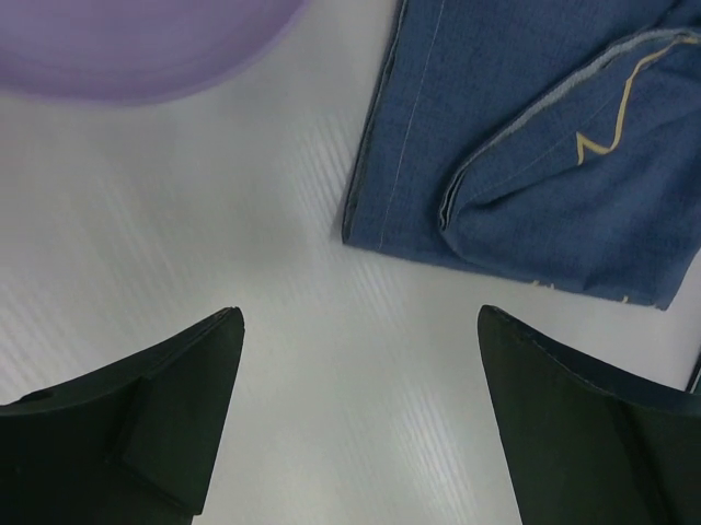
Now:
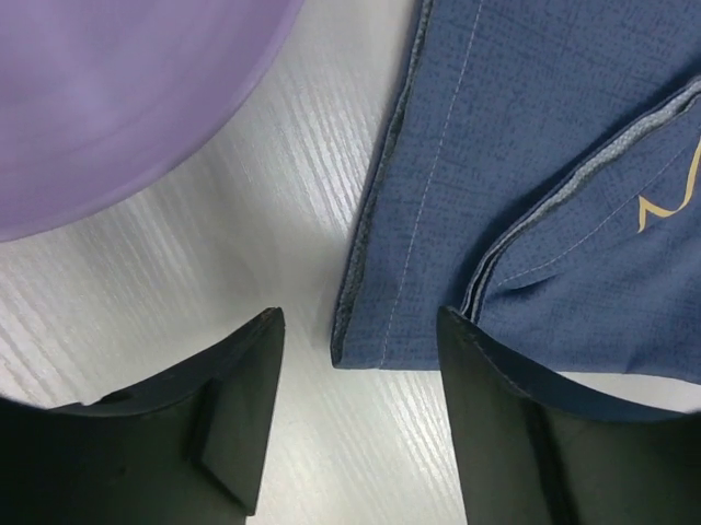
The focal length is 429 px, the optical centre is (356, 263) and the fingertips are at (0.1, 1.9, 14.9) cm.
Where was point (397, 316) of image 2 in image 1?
[392, 211]
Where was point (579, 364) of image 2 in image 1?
[541, 277]
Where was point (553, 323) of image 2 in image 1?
[517, 238]
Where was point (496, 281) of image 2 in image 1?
[468, 195]
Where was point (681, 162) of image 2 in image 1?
[609, 110]
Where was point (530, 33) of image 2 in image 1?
[485, 7]
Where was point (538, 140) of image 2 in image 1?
[494, 85]
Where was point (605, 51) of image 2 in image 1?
[543, 24]
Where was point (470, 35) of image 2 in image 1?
[440, 6]
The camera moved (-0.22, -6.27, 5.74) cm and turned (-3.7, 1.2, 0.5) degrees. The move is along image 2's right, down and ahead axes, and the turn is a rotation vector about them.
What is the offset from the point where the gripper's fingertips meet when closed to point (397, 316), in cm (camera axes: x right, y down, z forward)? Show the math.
Same point in image 1: (392, 211)
Lens distortion: small
Without the rotation = (392, 211) rotated by (3.7, -1.2, -0.5) degrees = (383, 182)
Disparity in y = 182 - 316 = -134 px
Pixels from centre = 182 - 263 = -81 px
Depth = (focal length * move down - pixels from centre * move ahead) / disparity = (429 * (-6.27) - (-81) * 5.74) / (-134) = (-2689.83 - (-464.94)) / (-134) = -2224.89 / (-134) = 16.6 cm
Right of the camera = (x - centre x) * depth / focal length = (397 - 356) * 16.6 / 429 = 1.6 cm
Down from the camera = (y - centre y) * depth / focal length = (316 - 263) * 16.6 / 429 = 2.1 cm
From the fingertips = (right, down, depth) - fingertips = (1.6, 2.1, 16.6) - (0.1, 1.9, 14.9) = (1.5, 0.2, 1.7) cm
Would closing now pinch that exact spot? maybe
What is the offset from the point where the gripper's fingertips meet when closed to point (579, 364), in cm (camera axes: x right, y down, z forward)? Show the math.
Same point in image 1: (541, 277)
Lens distortion: small
Without the rotation = (541, 277) rotated by (3.7, -1.2, -0.5) degrees = (530, 248)
Disparity in y = 248 - 364 = -116 px
Pixels from centre = 248 - 263 = -15 px
Depth = (focal length * move down - pixels from centre * move ahead) / disparity = (429 * (-6.27) - (-15) * 5.74) / (-116) = (-2689.83 - (-86.1)) / (-116) = -2603.73 / (-116) = 22.4 cm
Right of the camera ~ 11.8 cm
Down from the camera ~ 5.4 cm
From the fingertips = (right, down, depth) - fingertips = (11.8, 5.4, 22.4) - (0.1, 1.9, 14.9) = (11.7, 3.5, 7.5) cm
Would closing now pinch that exact spot? no
